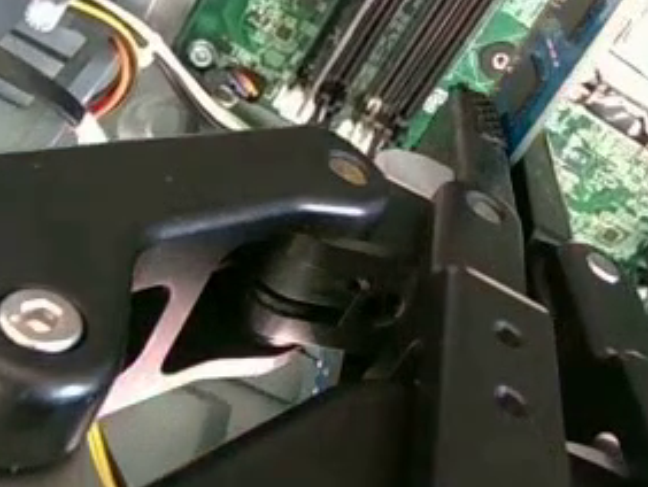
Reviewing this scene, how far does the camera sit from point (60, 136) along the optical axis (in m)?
0.205

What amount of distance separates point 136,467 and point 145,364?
0.660ft

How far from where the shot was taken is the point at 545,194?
5.69 inches

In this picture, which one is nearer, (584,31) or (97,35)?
(584,31)

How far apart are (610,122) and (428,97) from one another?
2.12 inches

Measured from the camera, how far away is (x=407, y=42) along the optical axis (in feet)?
0.823

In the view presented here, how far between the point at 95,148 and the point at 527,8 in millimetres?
176

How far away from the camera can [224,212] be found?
0.328 ft

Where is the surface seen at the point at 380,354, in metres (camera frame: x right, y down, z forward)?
(0.007, 0.014, 0.112)

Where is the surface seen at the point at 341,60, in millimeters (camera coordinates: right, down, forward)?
(5, -51, 253)

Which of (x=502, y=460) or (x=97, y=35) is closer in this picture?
(x=502, y=460)

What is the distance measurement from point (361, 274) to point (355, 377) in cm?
1.3

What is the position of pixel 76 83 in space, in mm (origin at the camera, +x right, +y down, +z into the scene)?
(-58, -38, 223)

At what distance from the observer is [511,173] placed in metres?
0.147

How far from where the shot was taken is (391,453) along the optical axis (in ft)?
0.274

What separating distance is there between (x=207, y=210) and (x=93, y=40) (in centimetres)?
16.3

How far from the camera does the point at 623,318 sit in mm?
117

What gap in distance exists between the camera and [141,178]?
9.9 centimetres

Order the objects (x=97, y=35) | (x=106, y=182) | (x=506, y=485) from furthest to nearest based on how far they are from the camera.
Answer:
(x=97, y=35), (x=106, y=182), (x=506, y=485)

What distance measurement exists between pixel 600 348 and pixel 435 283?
0.075 ft

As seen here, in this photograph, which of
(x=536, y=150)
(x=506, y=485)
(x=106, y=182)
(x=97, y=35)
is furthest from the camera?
(x=97, y=35)

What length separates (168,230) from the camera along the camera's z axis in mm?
94
